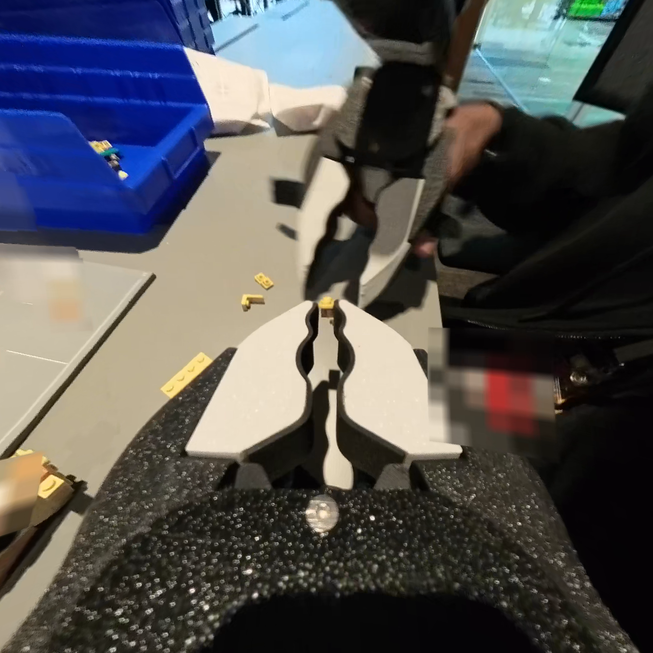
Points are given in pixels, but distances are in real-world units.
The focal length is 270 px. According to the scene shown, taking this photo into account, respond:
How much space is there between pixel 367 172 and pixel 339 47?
1107 mm

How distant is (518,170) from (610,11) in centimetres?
591.4

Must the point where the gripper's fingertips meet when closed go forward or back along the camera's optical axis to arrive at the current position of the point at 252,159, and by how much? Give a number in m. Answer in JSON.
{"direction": "forward", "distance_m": 0.231}

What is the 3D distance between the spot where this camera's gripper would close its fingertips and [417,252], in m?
0.10

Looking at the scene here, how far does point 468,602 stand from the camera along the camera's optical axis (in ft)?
0.13

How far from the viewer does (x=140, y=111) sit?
1.138 feet

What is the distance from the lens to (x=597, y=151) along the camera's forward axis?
0.23 m

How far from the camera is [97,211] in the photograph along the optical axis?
0.25 m

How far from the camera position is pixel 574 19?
11.874 ft

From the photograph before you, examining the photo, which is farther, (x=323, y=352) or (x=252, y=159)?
(x=252, y=159)

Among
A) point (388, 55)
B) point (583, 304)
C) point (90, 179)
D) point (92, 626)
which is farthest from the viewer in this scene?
point (90, 179)

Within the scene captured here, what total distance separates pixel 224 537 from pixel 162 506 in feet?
0.05

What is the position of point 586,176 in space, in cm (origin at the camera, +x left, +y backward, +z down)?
(-22.6, -23.8, -13.1)

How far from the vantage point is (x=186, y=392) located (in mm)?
78

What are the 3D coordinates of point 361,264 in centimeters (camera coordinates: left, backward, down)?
(-3.3, -25.8, -5.8)

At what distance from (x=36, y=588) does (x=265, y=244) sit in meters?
0.26

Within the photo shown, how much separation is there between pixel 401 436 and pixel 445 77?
21.8 cm

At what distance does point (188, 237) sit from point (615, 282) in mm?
349

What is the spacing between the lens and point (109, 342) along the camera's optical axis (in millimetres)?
201

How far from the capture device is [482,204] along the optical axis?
272mm

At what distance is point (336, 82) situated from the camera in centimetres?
67.6

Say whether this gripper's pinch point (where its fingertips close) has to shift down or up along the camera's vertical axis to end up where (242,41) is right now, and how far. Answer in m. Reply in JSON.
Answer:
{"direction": "up", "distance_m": 0.966}

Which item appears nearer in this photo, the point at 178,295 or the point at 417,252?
the point at 417,252

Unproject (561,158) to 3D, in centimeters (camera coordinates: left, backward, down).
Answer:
(-20.2, -23.6, -14.5)

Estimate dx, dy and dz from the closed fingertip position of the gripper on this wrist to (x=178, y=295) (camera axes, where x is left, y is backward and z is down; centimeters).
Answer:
(12.4, -8.7, -1.5)

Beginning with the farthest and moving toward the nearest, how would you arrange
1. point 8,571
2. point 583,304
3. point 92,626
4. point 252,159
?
point 252,159 → point 583,304 → point 8,571 → point 92,626

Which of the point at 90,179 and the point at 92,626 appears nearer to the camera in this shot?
the point at 92,626
